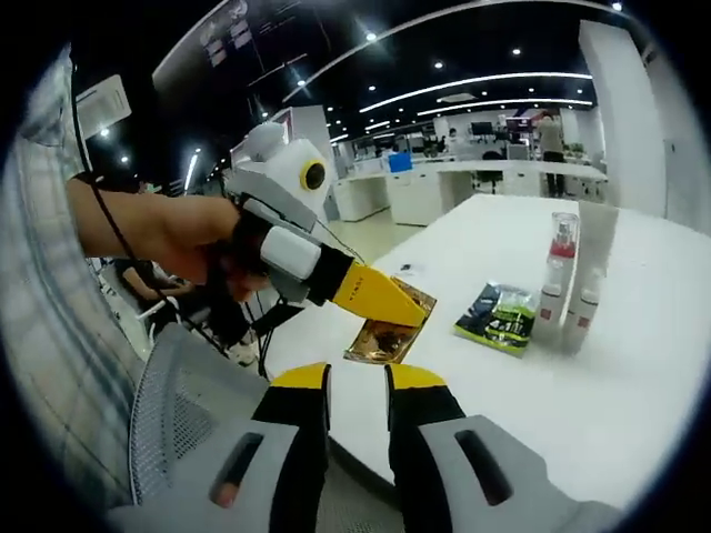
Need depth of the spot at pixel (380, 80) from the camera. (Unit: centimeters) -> The spot at pixel (380, 80) appears at a camera distance of 378.7 centimeters.
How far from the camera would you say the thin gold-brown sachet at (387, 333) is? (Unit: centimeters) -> In this image, the depth of the thin gold-brown sachet at (387, 333) is roughly 12.7 centimeters.
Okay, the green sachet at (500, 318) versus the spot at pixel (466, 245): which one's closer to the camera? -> Comparing the green sachet at (500, 318) and the spot at pixel (466, 245), the smaller distance from the camera belongs to the green sachet at (500, 318).
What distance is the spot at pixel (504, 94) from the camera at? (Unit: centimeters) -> Relative to the camera, the spot at pixel (504, 94) sits at a depth of 375.6 centimeters.
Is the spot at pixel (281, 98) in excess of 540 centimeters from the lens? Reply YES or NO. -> NO
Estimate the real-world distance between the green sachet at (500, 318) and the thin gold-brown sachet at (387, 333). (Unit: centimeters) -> The segment joining the green sachet at (500, 318) and the thin gold-brown sachet at (387, 333) has a length of 27.2 centimeters.
